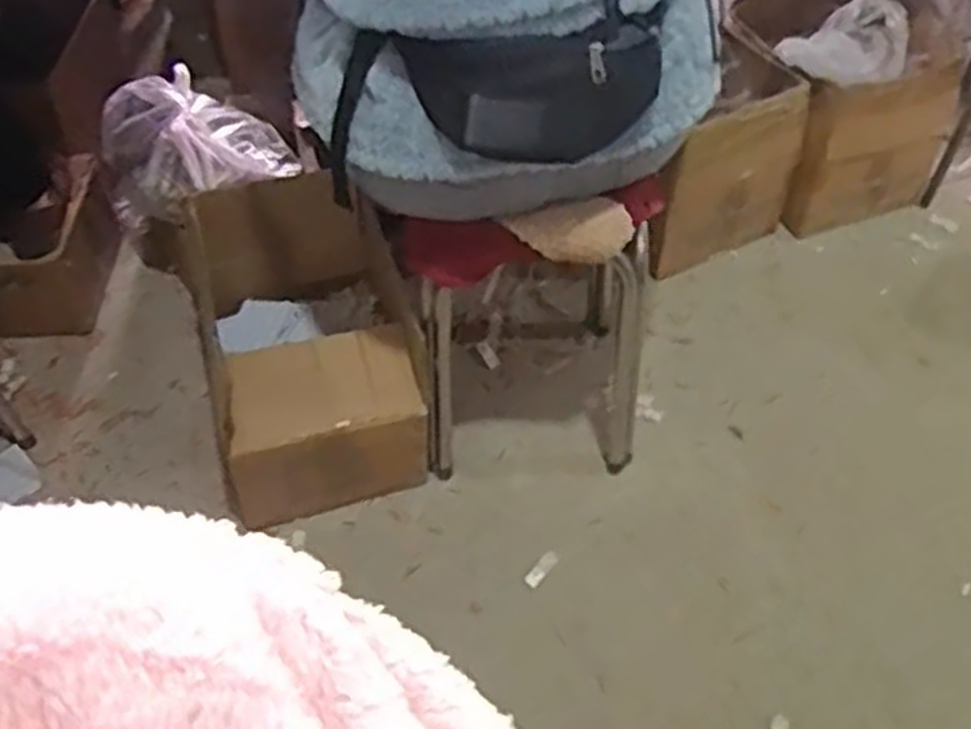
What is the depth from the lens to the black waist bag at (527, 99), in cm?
92.1
